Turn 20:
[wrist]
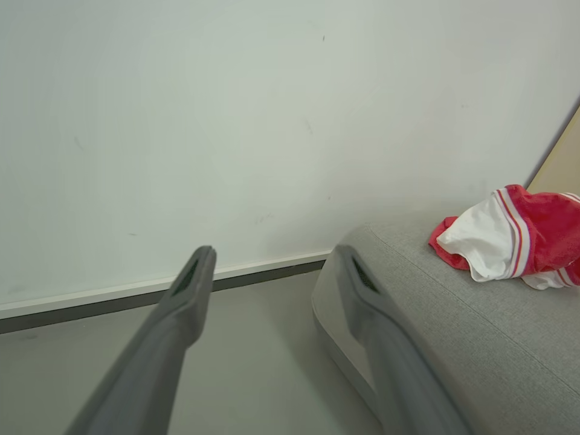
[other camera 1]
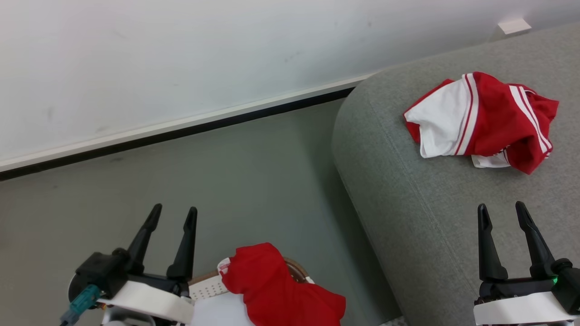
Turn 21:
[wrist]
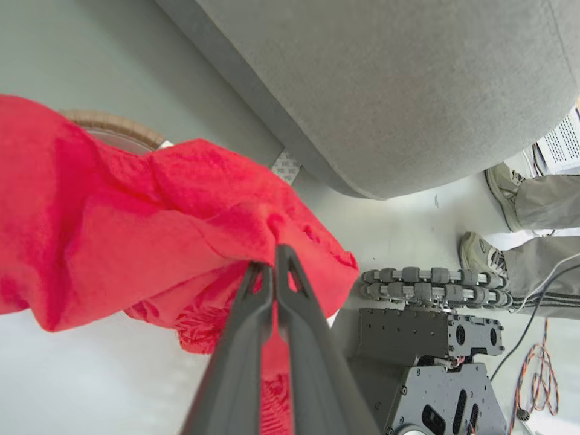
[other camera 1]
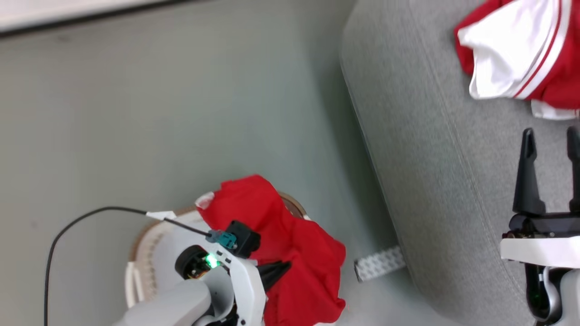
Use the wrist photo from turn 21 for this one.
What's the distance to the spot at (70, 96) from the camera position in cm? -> About 28.2 centimeters.
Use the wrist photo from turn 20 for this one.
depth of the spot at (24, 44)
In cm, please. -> The spot at (24, 44) sits about 34.1 centimeters away.
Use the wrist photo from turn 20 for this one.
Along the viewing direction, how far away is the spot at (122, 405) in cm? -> The camera is 5.1 centimeters from the spot at (122, 405).
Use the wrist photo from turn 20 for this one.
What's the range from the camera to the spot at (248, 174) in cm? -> 63.0 centimeters, roughly.
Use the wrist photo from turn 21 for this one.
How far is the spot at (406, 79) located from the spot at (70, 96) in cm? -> Roughly 32.0 centimeters.
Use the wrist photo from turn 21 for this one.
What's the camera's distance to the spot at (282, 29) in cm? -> I'd estimate 25.4 centimeters.
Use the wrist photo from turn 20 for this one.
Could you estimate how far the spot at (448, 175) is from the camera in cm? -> That's 107.8 centimeters.
